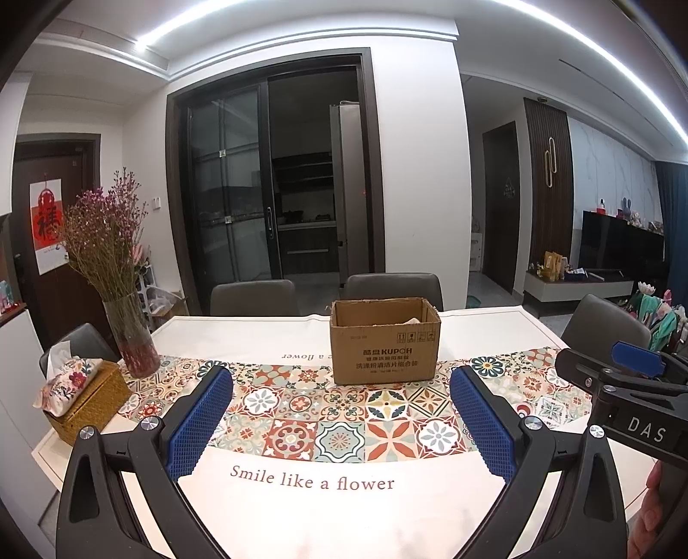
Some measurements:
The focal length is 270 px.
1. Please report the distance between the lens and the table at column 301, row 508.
~297 mm
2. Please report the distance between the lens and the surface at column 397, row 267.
~1706 mm
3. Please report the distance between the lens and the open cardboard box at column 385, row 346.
~535 mm
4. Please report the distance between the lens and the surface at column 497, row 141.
~2592 mm
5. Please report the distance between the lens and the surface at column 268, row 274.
~1913 mm
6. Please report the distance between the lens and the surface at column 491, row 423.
~75 mm
